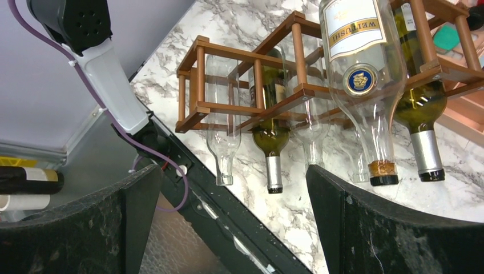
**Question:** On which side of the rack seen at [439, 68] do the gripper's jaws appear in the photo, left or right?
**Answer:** left

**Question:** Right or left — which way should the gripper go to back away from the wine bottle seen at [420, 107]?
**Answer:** left

